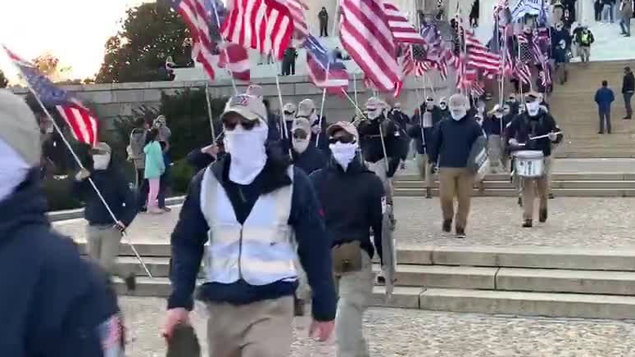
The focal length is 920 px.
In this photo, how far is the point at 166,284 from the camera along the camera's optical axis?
10.1 meters

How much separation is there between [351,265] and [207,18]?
18.4 feet

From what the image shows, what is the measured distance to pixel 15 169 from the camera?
189cm

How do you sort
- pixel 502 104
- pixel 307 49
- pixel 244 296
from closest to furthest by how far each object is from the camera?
pixel 244 296 < pixel 307 49 < pixel 502 104

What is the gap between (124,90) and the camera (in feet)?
107

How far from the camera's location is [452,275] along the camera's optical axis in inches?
365

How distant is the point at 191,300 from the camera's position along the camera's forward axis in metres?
3.96

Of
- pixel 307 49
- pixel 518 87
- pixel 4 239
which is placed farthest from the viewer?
pixel 518 87

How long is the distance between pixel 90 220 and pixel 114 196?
1.18 ft

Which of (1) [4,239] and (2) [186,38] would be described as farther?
(2) [186,38]

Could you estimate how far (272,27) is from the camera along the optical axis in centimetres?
992

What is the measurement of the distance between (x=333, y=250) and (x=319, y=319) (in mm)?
1502

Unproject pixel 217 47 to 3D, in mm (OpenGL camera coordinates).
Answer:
(-1137, 1487, -10357)

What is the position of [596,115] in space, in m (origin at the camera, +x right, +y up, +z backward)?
(7.76, 1.78, -26.08)

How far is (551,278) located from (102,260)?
4341 mm

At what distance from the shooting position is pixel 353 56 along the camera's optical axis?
1069 centimetres

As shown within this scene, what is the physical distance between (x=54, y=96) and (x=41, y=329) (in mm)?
8321

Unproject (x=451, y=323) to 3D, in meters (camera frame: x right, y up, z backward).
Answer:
(1.17, -1.27, -8.15)

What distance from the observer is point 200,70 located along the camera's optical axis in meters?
35.8

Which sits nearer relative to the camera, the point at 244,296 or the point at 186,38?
the point at 244,296

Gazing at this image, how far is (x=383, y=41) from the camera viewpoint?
427 inches

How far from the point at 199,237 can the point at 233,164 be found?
37 cm

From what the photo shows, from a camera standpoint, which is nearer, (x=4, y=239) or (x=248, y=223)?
(x=4, y=239)
